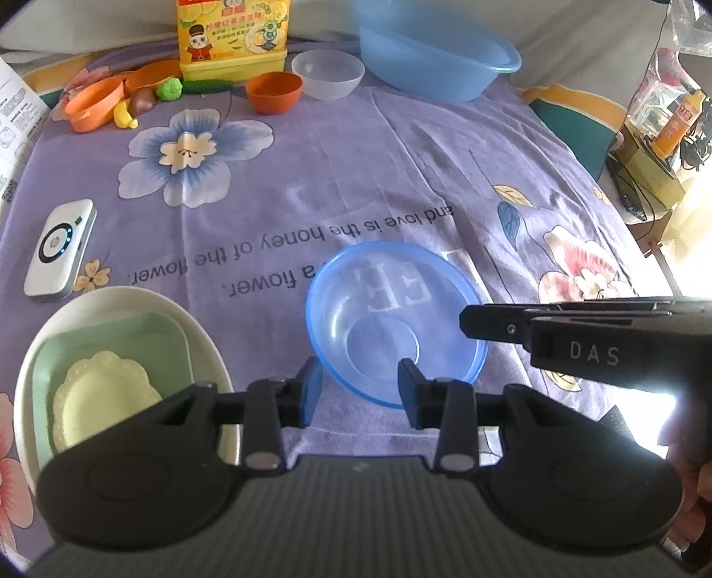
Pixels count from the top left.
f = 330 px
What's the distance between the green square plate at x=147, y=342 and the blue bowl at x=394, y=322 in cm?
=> 16.1 cm.
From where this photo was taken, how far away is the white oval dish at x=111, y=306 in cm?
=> 18.5 cm.
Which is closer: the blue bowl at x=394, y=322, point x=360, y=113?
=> The blue bowl at x=394, y=322.
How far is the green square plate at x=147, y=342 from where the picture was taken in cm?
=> 18.4 cm.
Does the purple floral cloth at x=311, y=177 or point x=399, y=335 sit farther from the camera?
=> The purple floral cloth at x=311, y=177.
